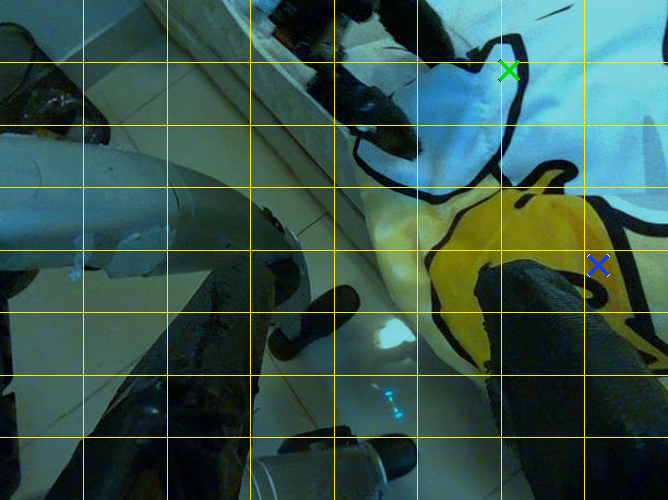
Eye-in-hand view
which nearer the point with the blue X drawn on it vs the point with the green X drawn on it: The point with the blue X drawn on it.
